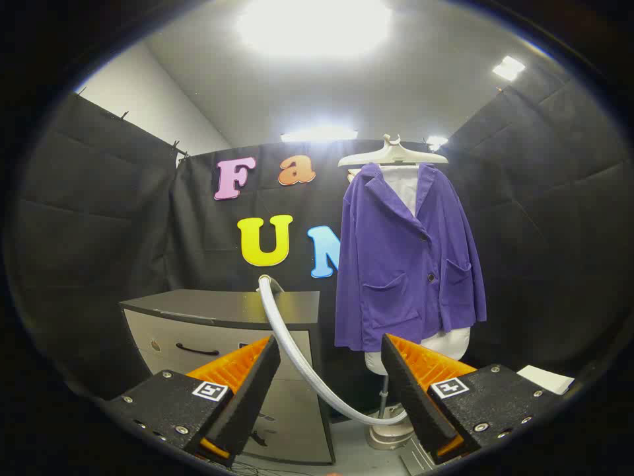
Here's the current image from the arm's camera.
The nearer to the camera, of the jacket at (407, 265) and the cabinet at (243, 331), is the cabinet.
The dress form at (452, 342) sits 473 millimeters from the camera.
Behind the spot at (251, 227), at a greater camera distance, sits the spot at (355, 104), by 971 millimeters.
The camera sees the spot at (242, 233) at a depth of 1165 millimeters.
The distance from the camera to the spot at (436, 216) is 557 millimeters.
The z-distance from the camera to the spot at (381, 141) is 1293 millimeters.
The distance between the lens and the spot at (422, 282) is 519 millimeters.
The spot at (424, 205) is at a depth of 569 millimeters.
